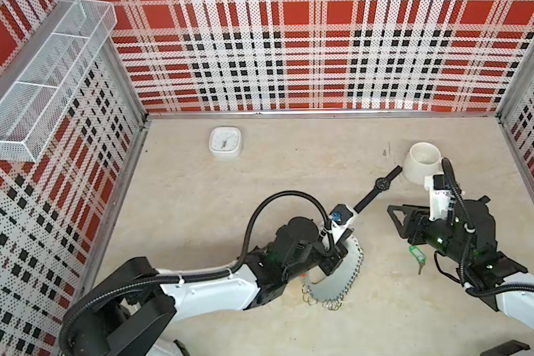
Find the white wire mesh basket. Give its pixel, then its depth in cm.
(14, 131), 69.0 cm
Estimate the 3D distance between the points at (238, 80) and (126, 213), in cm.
50.9
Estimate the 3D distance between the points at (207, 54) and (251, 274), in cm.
73.4
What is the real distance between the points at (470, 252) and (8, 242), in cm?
85.0
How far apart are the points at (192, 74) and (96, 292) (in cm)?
83.0
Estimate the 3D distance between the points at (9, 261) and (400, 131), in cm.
101.9
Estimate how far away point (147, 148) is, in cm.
116.6
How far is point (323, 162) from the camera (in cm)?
112.8
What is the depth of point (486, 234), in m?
0.64
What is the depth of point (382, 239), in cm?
96.3
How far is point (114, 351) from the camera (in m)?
0.43
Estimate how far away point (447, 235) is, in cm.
72.7
